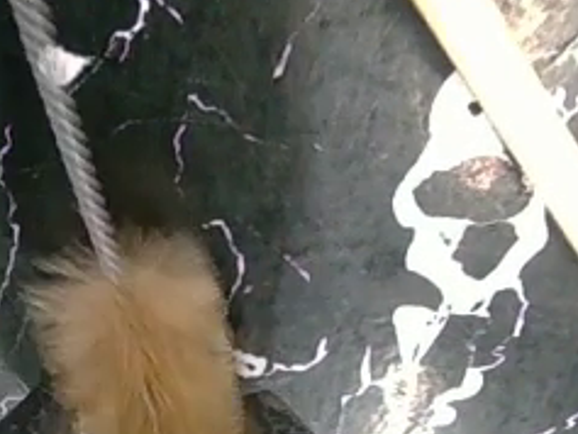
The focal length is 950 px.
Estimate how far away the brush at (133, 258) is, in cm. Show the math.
Real size ≈ 2.5 cm
Endpoints: (29, 290), (195, 240)
Size in pixels = √((195 − 29)² + (290 − 240)²) = 173 px
Depth = focal length × real size ÷ size in pixels = 950 × 2.5 ÷ 173 = 13.7 cm
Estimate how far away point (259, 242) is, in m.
0.139
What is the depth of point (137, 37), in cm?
11.8
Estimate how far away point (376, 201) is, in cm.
13.7
